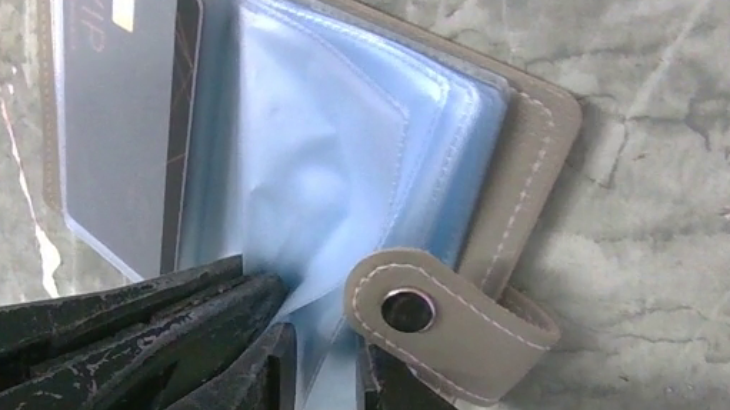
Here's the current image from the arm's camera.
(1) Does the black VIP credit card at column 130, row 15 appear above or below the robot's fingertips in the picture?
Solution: above
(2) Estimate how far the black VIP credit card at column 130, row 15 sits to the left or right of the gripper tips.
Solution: 48mm to the left
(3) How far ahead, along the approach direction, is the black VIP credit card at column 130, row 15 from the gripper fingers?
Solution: 60mm
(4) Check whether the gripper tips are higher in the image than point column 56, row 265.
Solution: no
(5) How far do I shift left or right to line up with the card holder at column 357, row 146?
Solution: 7mm to the right
